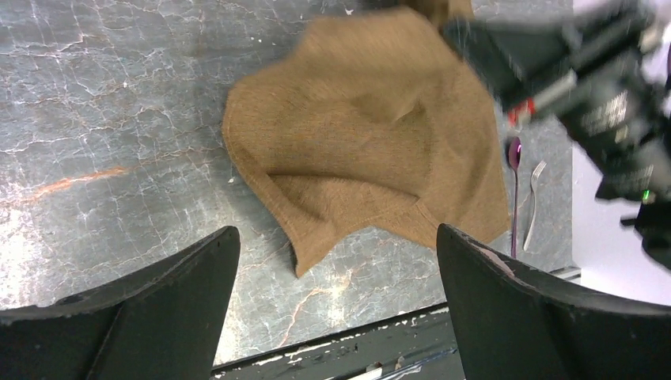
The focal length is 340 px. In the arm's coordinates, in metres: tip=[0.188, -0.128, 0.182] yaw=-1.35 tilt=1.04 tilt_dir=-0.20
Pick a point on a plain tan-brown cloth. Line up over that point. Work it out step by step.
Plain tan-brown cloth: at (359, 126)
Spot straight below the gripper: (220, 217)
Offset right in the image ≈ 0.141 m
Offset up in the image ≈ 0.093 m
Image right, in the arm's axes = (cos(yaw), sin(yaw)) = (cos(-1.35), sin(-1.35)) = (0.219, -0.976)
Image up, in the arm's axes = (-sin(yaw), cos(yaw)) = (0.976, 0.219)
Move = offset right × image right + offset up × image up = 0.141 × (0.219, -0.976) + 0.093 × (0.976, 0.219) = (0.122, -0.117) m
New position = tip + move = (0.188, -0.128) + (0.122, -0.117) = (0.310, -0.245) m
Length of the move = √(0.122² + (-0.117)²) = 0.169 m
Lined up before moving (within 0.02 m)? 0.169 ≥ 0.02, so no
